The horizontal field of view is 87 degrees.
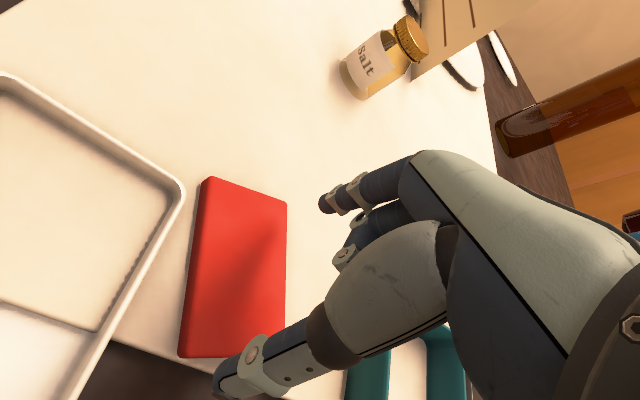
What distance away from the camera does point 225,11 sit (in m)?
0.252

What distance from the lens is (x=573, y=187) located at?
87.71 inches

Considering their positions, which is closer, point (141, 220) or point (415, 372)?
point (141, 220)

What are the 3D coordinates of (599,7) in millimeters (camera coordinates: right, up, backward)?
(1690, 1164, -2048)

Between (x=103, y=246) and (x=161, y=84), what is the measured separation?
0.320ft

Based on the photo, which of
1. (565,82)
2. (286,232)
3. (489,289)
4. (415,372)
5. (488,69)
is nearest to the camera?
(489,289)

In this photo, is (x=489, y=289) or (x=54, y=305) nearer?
(x=489, y=289)

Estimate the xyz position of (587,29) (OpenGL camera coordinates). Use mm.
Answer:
(1699, 1083, -2152)

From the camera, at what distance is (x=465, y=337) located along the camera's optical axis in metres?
0.066

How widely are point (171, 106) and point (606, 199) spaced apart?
2.600 meters

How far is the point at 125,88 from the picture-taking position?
0.581ft

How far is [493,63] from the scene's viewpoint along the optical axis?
111.1 cm

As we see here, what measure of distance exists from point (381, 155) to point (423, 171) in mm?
251

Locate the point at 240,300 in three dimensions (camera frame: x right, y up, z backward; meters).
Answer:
(-0.041, -0.051, -0.174)

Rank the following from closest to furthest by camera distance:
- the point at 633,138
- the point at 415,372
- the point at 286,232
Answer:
the point at 286,232 → the point at 415,372 → the point at 633,138

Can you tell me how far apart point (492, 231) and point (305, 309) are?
0.165 meters

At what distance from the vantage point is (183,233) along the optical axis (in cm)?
17.4

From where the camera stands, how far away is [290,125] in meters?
0.262

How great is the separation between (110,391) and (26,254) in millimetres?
64

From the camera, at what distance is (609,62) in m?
2.279

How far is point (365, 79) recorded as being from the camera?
1.087ft

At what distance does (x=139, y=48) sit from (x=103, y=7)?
0.025 meters

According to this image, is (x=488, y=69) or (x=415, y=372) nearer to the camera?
(x=415, y=372)
